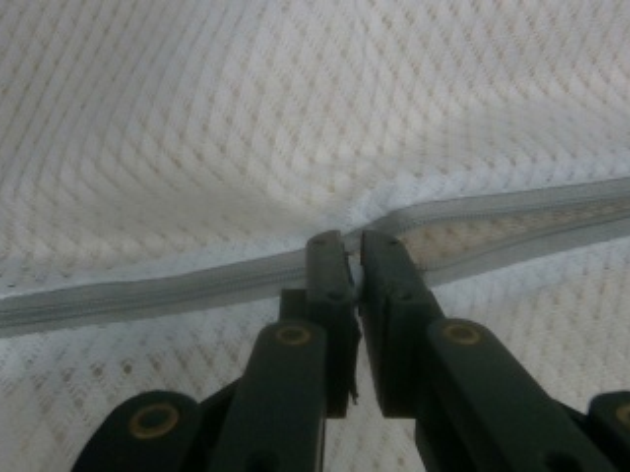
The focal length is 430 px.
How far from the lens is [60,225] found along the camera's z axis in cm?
13.4

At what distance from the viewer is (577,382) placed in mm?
128

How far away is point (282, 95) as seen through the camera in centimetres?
15.0

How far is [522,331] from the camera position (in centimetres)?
13.2

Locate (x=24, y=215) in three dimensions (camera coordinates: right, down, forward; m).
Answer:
(-0.094, -0.007, 0.137)

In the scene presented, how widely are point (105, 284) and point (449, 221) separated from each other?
0.344 ft

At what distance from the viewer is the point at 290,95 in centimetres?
15.0

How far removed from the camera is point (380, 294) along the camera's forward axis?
0.08m

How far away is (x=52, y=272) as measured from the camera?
125 mm

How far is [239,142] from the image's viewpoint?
0.15 meters

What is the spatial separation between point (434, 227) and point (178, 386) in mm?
87

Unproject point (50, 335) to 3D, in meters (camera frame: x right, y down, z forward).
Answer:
(-0.074, 0.028, 0.118)

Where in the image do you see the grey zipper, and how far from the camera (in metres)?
(138,290), 0.121 metres

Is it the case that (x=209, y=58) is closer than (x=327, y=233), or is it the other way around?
(x=327, y=233)

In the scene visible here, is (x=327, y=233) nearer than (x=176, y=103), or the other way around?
(x=327, y=233)

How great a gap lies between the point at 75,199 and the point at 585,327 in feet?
0.56

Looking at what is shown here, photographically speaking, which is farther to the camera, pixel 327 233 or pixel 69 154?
pixel 69 154

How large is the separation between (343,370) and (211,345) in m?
0.05
